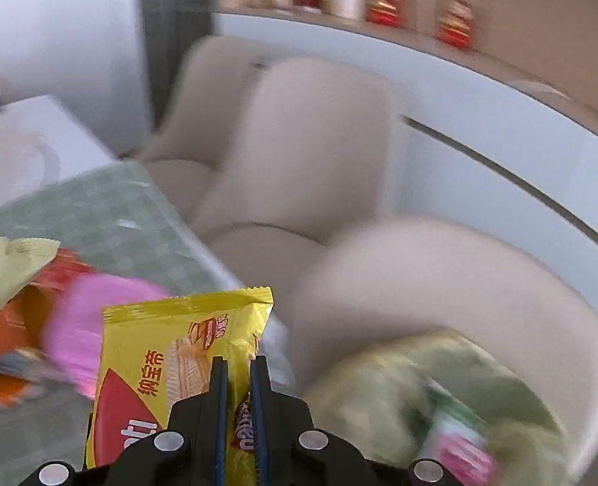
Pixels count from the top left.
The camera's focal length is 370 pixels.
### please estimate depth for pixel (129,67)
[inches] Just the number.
72.9

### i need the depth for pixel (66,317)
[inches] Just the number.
8.9

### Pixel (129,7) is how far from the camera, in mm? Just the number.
1635

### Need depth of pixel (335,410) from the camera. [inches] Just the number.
9.9

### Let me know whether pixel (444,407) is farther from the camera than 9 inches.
yes

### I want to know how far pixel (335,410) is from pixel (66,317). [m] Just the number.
0.210

